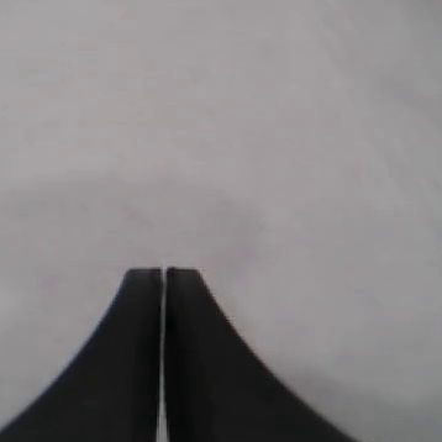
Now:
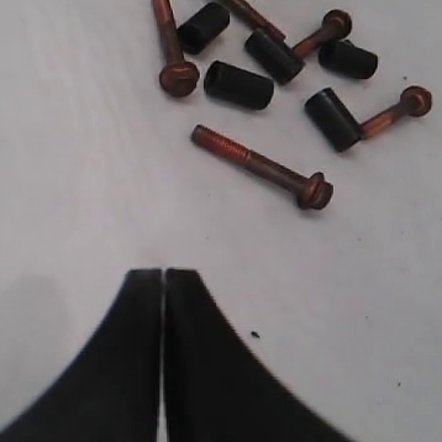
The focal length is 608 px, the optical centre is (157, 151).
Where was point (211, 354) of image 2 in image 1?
on the gripper
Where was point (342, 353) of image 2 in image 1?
out of view
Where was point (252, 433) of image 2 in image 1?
on the gripper
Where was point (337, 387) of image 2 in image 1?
out of view
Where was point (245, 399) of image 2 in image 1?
on the gripper
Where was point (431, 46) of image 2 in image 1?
out of view
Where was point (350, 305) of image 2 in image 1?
out of view
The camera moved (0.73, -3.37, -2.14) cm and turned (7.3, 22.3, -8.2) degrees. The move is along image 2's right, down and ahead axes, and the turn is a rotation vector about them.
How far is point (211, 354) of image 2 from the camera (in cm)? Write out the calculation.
Match in image 1: it moves with the camera, so can't triangulate
Depth by eye ≈ 8.4 cm
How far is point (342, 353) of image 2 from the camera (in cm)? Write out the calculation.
Match in image 1: out of view, so can't triangulate
Depth by eye ≈ 26.3 cm
